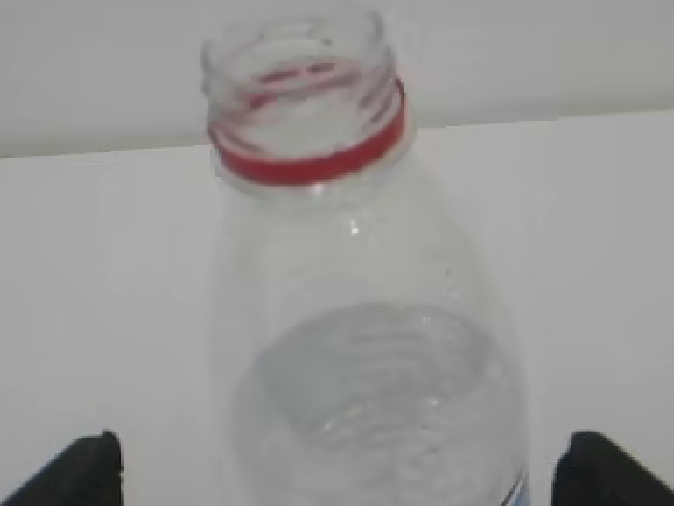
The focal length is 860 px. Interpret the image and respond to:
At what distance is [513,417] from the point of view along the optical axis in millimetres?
335

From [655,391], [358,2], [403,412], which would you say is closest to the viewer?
[403,412]

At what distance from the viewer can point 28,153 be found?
57.2cm

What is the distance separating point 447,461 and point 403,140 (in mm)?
357

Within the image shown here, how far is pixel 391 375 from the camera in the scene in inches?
6.08

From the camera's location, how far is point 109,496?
10.8cm

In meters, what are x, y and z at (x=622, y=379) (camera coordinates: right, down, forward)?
(0.115, 0.051, 0.346)

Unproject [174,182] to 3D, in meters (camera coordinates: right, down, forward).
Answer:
(-0.097, -0.041, 0.512)

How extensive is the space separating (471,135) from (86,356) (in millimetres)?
247

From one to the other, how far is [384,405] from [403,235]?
288mm

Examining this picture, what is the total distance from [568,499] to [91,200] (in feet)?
1.453

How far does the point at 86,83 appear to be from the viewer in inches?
20.83

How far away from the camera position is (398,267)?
0.422m

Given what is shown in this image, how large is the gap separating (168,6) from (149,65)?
0.141 feet

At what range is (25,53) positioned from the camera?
0.518 metres

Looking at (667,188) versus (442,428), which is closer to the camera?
(442,428)

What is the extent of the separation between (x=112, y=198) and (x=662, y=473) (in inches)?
13.34

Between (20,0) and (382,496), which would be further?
(20,0)

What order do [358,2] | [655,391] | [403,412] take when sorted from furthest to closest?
[358,2] → [655,391] → [403,412]

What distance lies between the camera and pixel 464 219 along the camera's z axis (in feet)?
1.448

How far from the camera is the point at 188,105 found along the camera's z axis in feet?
1.748

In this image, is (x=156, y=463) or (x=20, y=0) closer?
(x=156, y=463)

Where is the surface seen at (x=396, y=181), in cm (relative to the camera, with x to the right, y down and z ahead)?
(3.3, -4.0, 47.7)
